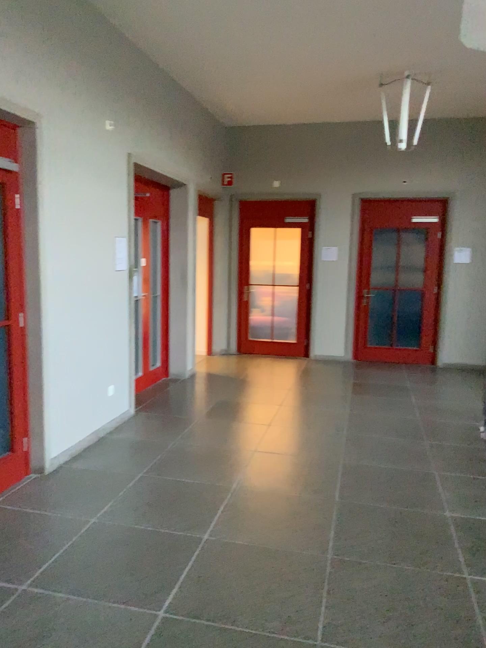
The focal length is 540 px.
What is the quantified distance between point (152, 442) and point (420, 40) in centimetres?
408

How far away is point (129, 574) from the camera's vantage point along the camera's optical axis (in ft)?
8.64

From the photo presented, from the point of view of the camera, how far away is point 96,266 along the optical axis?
15.0ft

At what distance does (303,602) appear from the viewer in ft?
8.14

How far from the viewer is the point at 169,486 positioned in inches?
144

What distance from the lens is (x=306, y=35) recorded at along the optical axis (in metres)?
4.62

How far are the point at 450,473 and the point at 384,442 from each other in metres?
0.69

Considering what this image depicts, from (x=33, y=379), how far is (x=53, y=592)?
62.3 inches

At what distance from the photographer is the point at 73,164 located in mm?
4074

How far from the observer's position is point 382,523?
321cm

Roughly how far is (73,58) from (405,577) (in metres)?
4.05

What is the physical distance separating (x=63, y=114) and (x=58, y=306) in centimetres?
139

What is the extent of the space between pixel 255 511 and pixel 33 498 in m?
1.41

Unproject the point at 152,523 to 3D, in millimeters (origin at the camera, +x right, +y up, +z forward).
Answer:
(-524, -1204, 3127)

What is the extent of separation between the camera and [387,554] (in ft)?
9.48

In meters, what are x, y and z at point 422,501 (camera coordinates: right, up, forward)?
(1.19, -1.21, 3.54)

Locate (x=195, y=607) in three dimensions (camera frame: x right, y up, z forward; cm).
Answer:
(-21, -131, 242)

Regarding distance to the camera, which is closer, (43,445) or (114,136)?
(43,445)

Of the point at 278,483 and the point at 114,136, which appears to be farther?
the point at 114,136

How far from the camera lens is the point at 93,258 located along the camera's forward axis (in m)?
4.50
